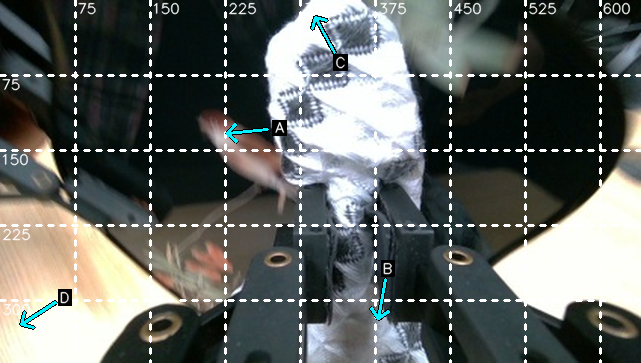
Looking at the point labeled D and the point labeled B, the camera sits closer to the point labeled B.
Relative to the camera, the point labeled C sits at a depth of 73 mm.
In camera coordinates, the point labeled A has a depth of 119 mm.
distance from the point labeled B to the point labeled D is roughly 274 mm
